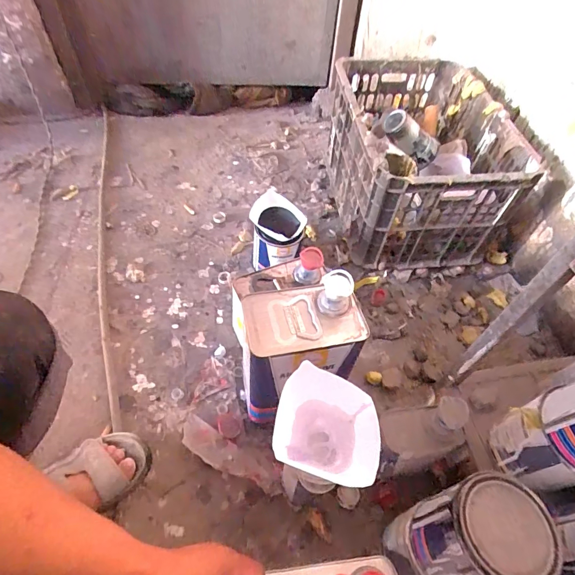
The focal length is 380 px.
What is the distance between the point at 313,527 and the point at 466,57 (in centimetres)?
144.2

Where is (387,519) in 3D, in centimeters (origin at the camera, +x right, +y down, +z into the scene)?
(16.0, 36.9, 60.3)

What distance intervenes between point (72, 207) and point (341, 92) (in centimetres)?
75.1

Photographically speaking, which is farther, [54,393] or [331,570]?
[331,570]

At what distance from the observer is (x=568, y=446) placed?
0.44m

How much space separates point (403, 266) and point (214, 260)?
17.84 inches

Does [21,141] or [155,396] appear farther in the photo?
[21,141]

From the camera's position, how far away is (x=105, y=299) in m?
0.82

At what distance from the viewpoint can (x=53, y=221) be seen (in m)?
0.95

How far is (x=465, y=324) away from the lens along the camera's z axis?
33.32 inches

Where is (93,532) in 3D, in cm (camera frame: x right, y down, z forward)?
(-15.5, 19.6, 30.3)

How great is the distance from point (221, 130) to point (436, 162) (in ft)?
2.27

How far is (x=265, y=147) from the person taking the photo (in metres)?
1.22

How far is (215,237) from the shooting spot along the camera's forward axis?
0.96 meters

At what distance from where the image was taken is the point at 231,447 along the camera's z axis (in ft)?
2.15

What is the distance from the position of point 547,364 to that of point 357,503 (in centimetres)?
41.1

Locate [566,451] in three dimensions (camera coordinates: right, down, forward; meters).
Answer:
(0.324, 0.191, 0.441)

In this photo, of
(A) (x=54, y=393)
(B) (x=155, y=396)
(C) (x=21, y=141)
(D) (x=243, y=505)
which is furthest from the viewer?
(C) (x=21, y=141)

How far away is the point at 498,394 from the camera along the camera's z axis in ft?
2.06

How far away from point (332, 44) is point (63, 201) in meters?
1.01

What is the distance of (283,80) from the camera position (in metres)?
1.27

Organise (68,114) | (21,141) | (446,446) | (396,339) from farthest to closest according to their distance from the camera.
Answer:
(68,114), (21,141), (396,339), (446,446)

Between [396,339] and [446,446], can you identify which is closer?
[446,446]
